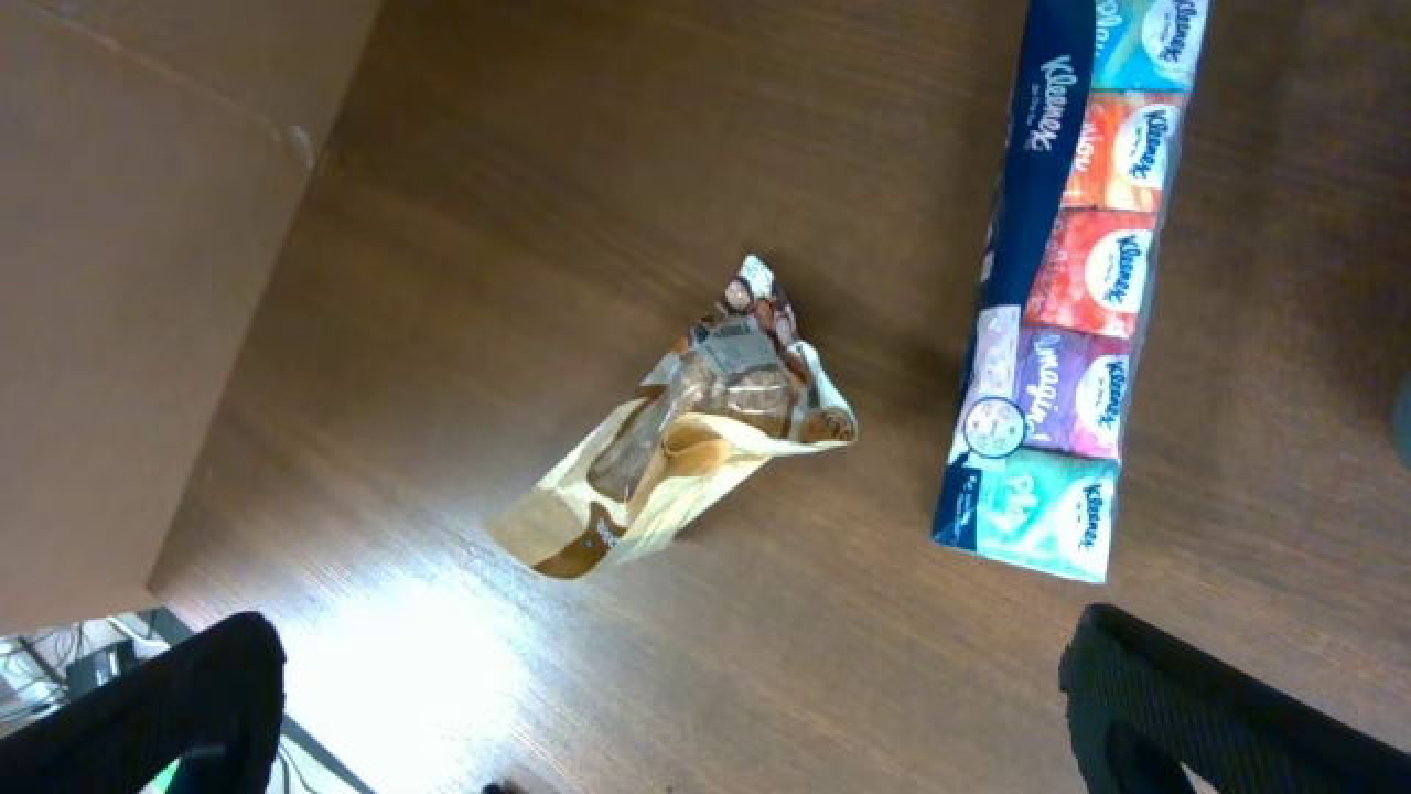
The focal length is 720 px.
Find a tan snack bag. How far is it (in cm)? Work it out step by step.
Pixel: (737, 404)
Endpoints: (581, 574), (806, 343)
Span in the image = sqrt((806 - 581)^2 + (574 - 343)^2) = 322 px
Actual span: about 17.4 cm
Distance = focal length * actual span / span in the image = 720 * 17.4 / 322 = 38.9 cm
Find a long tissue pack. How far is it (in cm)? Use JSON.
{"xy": [1110, 54], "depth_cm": 31.3}
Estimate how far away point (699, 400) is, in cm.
37.9
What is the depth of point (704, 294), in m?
0.43
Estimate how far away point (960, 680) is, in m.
0.37
